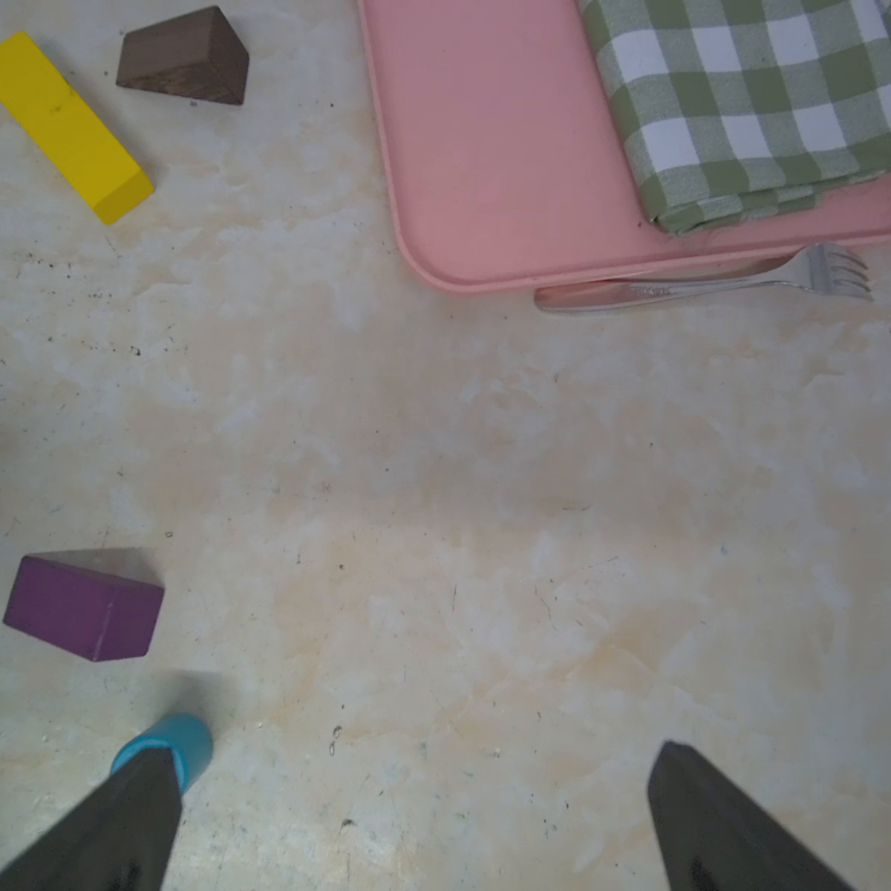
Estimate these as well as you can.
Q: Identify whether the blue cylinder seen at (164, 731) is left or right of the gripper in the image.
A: Left
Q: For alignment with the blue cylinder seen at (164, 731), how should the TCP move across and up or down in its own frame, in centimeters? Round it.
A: Left: 11 centimeters; down: 9 centimeters
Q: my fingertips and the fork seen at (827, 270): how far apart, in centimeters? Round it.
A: 31 centimeters
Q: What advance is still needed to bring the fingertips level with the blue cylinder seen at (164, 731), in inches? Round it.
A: 3 inches
